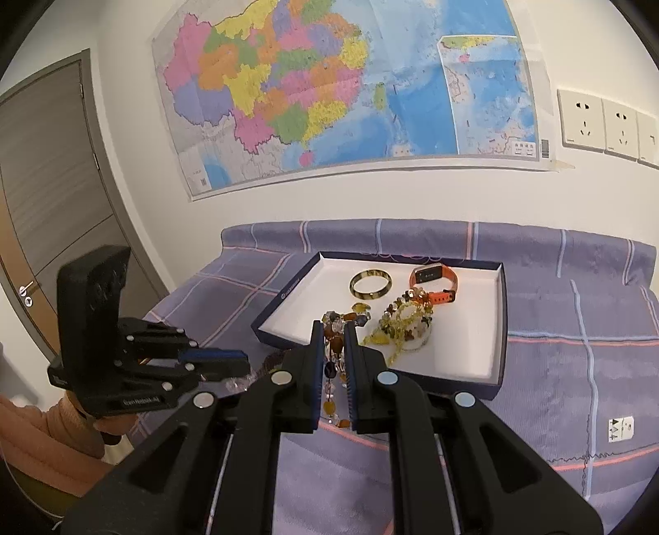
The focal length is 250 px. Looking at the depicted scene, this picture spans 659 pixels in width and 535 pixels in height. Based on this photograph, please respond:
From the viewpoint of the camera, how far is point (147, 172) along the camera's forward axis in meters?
0.840

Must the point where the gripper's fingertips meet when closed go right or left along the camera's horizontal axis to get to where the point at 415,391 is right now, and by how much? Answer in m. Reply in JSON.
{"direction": "right", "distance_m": 0.026}

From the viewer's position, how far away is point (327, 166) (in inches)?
17.81

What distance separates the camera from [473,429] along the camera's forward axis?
0.168 feet

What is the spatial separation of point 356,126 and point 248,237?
40.9 centimetres

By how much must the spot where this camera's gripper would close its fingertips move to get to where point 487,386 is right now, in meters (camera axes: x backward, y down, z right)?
(-0.038, 0.067, 0.131)

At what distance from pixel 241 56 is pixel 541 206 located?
2.083 ft

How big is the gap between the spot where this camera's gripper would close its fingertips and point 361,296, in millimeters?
226

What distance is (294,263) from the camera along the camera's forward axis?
1.583 ft

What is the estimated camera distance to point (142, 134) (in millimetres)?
715

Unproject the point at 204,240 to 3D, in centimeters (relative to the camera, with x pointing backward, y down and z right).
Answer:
(-85.8, -9.2, -47.2)

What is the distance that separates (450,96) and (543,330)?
33.8cm

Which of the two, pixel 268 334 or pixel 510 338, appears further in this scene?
pixel 268 334

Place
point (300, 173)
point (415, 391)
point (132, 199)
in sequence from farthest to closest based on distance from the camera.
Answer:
point (132, 199), point (300, 173), point (415, 391)

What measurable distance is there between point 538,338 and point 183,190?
100.0 centimetres

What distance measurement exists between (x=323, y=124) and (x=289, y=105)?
82mm

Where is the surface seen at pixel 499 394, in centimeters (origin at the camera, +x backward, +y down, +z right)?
(-18.0, 12.4, 16.1)

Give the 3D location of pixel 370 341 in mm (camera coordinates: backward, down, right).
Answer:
(-285, 89, 45)

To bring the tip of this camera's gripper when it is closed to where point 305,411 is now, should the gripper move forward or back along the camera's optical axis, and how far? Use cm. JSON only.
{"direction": "back", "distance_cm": 6.0}

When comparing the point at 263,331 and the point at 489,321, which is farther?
the point at 263,331

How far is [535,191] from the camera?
0.943 ft

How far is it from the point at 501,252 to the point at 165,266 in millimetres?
1632

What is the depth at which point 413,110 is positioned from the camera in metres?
0.318

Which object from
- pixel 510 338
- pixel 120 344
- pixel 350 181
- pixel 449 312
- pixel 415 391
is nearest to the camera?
pixel 415 391

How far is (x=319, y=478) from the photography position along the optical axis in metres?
0.163

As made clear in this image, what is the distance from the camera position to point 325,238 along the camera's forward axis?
0.520 meters

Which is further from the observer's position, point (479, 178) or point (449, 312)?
point (479, 178)
